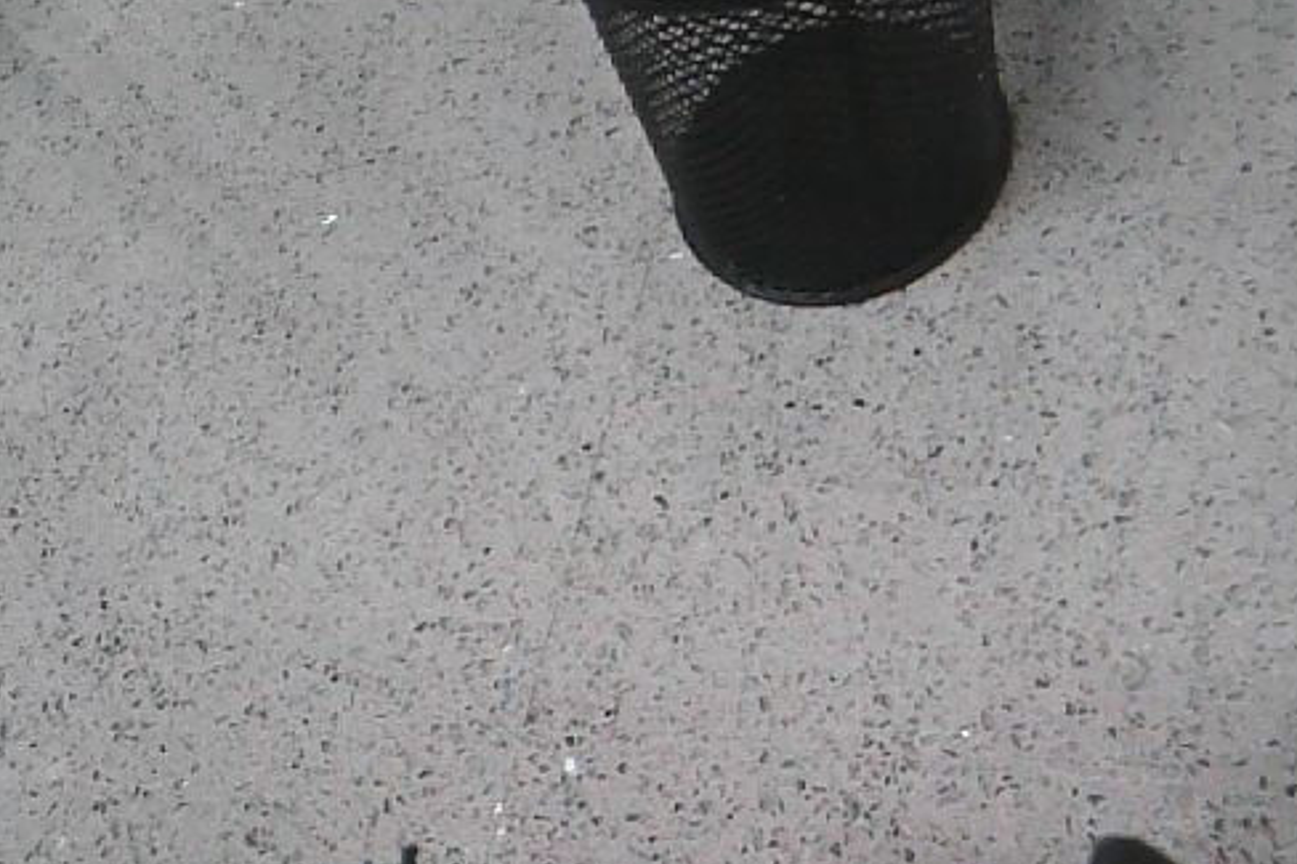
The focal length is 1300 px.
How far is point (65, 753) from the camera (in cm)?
30.6
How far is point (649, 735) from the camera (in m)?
0.27
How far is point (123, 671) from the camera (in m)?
0.31
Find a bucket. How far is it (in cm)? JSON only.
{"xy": [809, 136], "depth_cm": 26.0}
